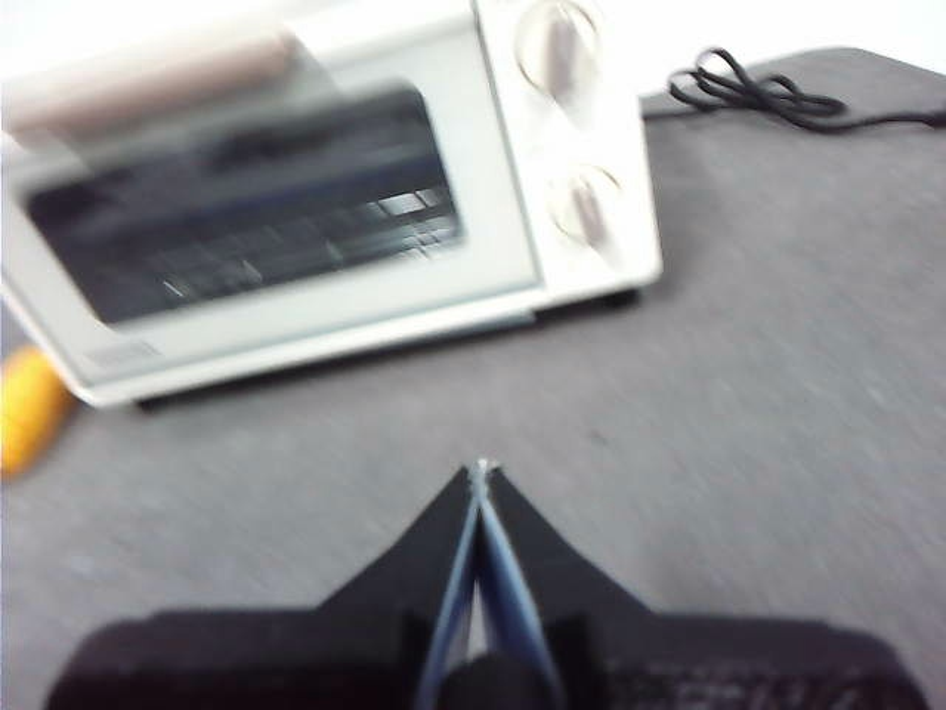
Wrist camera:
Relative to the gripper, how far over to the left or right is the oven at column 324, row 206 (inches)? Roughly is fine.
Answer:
3 in left or so.
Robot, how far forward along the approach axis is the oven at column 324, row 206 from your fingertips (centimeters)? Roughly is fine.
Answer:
About 24 cm.
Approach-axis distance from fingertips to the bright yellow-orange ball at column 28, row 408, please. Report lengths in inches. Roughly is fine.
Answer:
I'd say 11 in.
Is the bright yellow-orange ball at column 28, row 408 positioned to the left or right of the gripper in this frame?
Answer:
Should be left.
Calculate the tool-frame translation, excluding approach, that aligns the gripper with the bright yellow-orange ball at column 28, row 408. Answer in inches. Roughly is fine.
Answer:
Move the gripper 11 in left and 5 in down.
